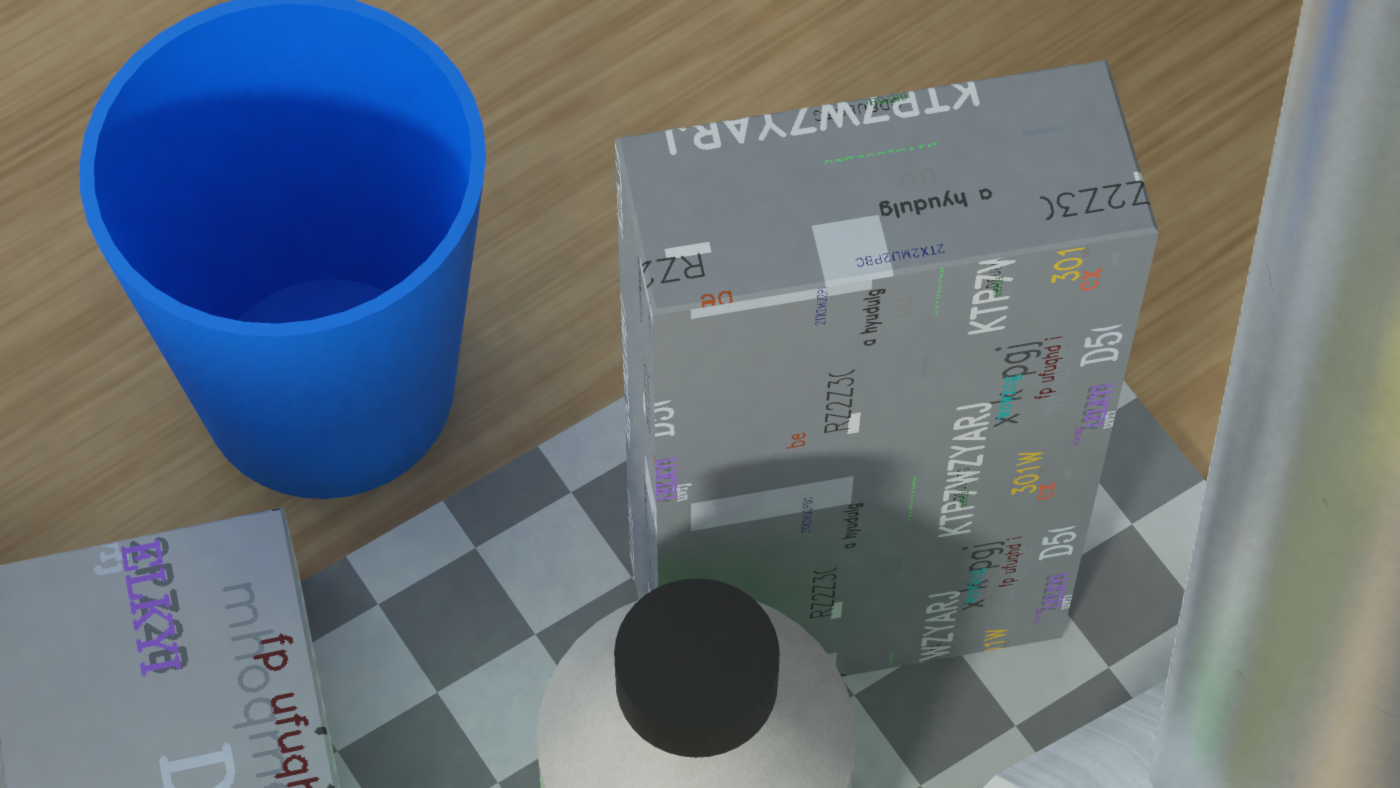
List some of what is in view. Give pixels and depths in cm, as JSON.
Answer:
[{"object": "box", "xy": [882, 356], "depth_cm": 61.3}]

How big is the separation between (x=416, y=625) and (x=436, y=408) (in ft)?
0.160

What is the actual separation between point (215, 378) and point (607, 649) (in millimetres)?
121

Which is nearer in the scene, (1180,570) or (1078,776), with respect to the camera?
(1078,776)

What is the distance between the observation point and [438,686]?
29.15 inches

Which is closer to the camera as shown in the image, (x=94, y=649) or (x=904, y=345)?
(x=904, y=345)

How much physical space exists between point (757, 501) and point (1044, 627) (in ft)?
0.358

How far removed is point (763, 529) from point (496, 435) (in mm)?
122

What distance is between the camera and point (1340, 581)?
0.456 meters

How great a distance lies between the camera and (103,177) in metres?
0.698

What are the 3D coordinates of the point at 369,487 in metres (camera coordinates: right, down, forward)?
(-0.075, 0.021, 0.764)

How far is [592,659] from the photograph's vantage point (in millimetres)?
636

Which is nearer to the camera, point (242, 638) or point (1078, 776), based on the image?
point (1078, 776)

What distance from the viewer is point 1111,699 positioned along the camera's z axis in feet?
2.426

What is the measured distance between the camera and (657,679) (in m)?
0.605

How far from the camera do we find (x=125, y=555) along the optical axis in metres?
0.722

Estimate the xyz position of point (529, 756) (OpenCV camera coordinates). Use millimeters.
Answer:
(-37, 79, 733)

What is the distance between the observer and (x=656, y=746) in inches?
24.10
